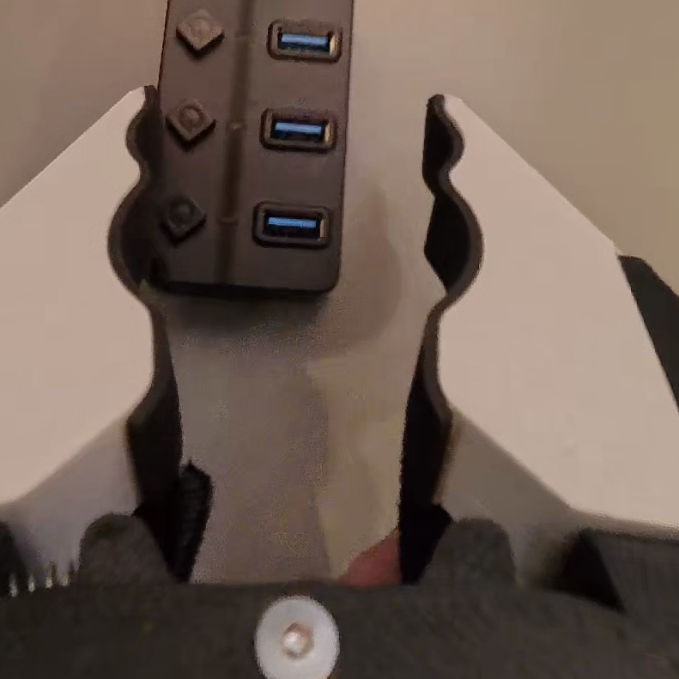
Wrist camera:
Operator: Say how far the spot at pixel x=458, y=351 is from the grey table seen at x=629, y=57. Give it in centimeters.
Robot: roughly 14.8 cm
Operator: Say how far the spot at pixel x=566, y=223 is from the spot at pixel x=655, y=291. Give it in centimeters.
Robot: roughly 1.5 cm
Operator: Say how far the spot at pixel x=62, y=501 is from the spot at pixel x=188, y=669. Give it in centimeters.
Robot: roughly 2.2 cm
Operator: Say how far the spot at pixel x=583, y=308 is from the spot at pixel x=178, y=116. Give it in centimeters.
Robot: roughly 10.1 cm
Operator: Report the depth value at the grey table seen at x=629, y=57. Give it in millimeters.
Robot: roughly 185 mm
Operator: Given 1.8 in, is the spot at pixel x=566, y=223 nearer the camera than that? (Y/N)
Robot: N
